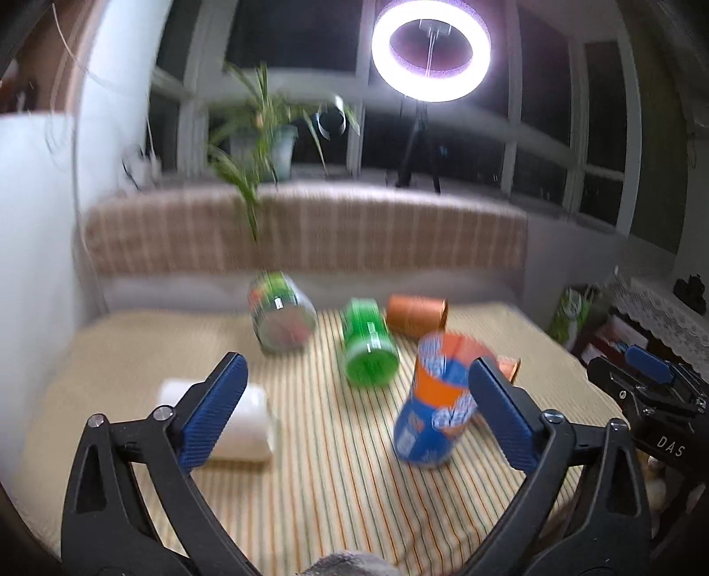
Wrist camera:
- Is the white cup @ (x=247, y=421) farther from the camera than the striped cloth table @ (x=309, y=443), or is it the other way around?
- the striped cloth table
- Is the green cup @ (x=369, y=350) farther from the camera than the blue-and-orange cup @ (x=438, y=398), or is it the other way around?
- the green cup
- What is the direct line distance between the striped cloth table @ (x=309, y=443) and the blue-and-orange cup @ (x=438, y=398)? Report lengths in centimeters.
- 14.0 centimeters
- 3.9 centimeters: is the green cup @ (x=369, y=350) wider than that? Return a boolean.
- true
